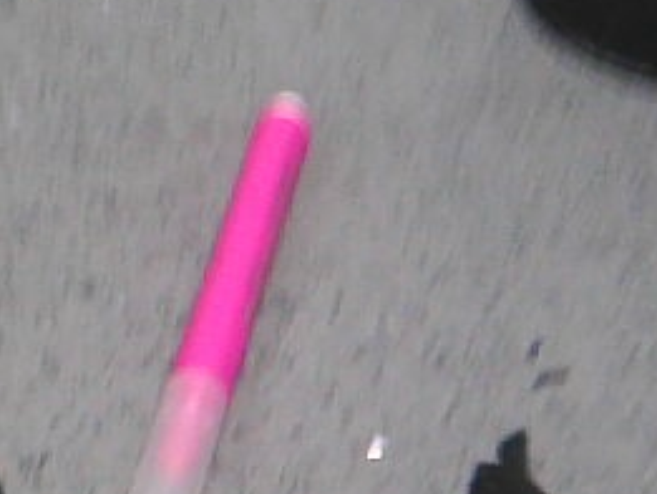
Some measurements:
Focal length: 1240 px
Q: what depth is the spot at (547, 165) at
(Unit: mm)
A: ~372 millimetres
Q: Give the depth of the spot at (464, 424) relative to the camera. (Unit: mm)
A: ~311 millimetres
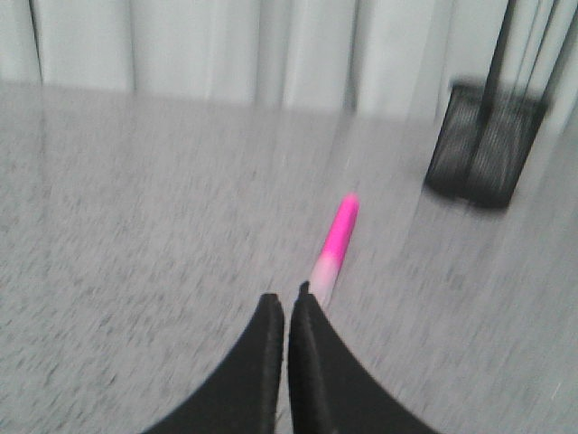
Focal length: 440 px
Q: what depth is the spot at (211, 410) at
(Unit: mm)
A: ~65 millimetres
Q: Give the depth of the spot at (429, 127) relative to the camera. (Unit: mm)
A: ~661 millimetres
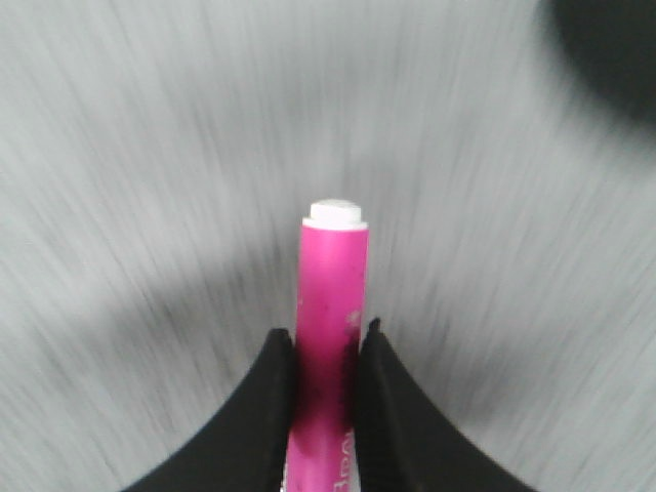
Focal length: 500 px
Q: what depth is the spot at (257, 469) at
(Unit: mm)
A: ~65 millimetres
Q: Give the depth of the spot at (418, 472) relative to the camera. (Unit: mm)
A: ~65 millimetres
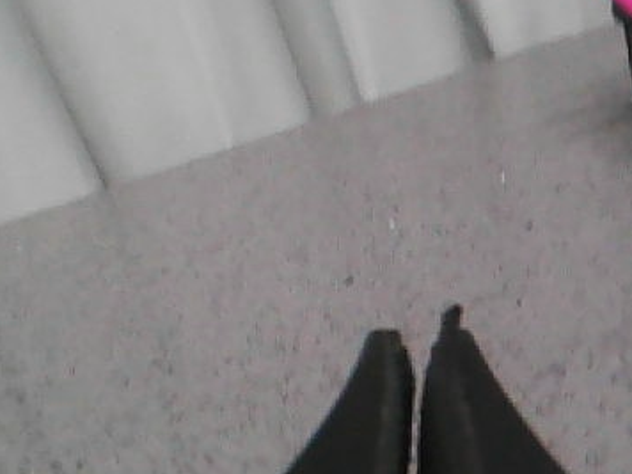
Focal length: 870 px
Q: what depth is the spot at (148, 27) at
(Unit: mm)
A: ~619 millimetres
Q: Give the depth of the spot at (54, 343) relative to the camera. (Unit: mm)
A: ~480 millimetres
